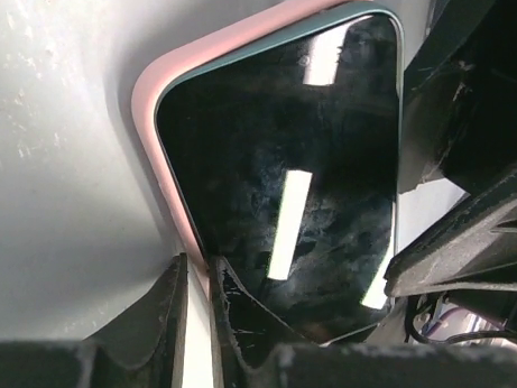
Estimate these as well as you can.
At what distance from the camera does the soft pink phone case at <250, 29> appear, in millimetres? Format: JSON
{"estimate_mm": 115}
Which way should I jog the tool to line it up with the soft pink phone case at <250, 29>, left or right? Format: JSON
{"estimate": "right"}
